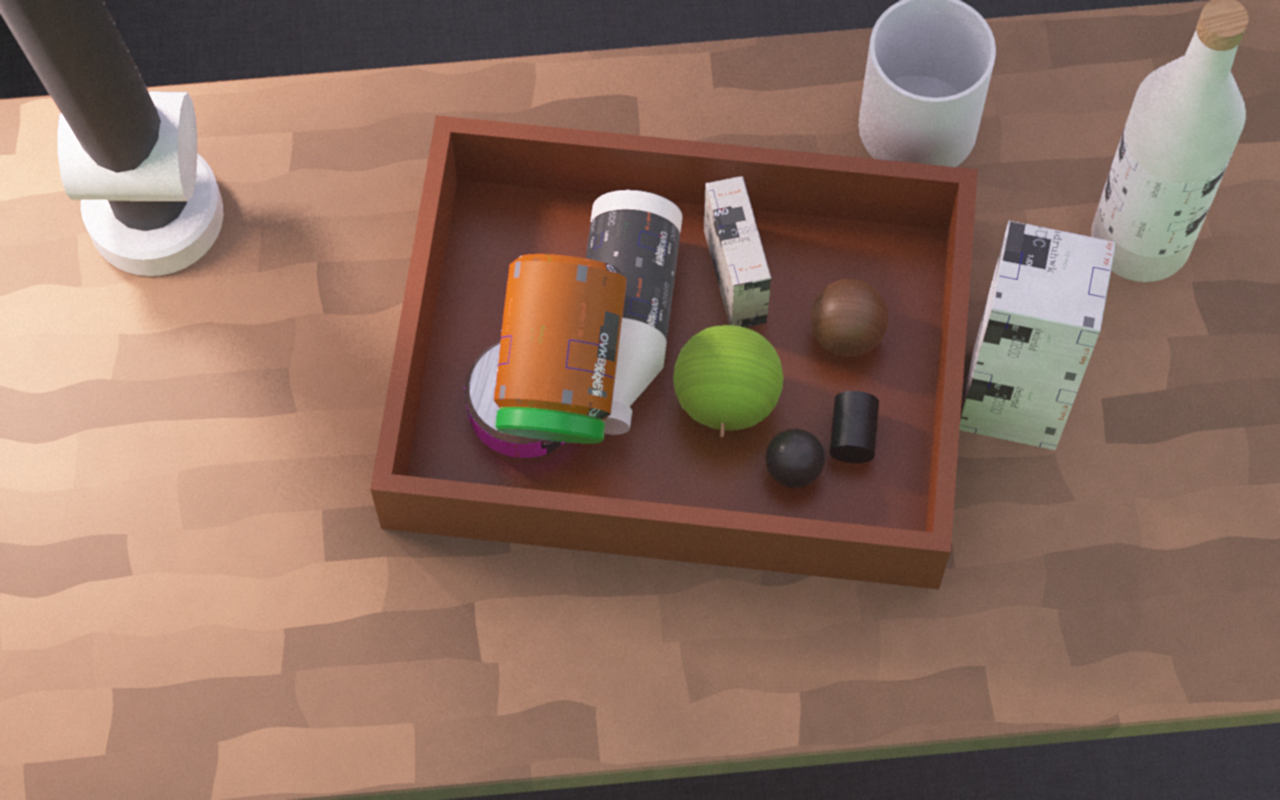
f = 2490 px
Straight-line distance, the box at (x=1036, y=334) to the bottle at (x=1174, y=151): 0.17 m.
The jar at (x=559, y=348) sits 1.70 m from the camera.
Along the camera's viewing axis, the box at (x=1036, y=334) is 1.65 m out.
